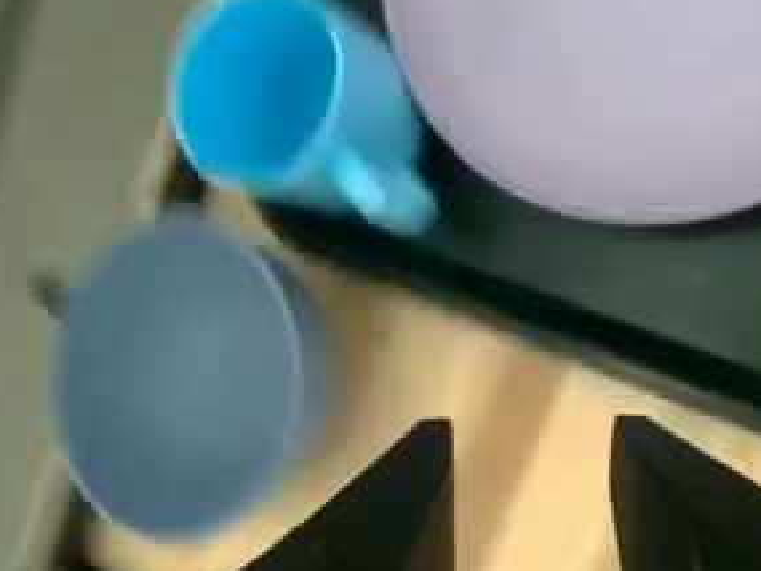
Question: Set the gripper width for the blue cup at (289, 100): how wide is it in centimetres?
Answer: 10.6 cm

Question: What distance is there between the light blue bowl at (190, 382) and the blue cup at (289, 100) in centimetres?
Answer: 16.1 cm

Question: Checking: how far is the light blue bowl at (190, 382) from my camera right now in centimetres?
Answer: 45.3 cm

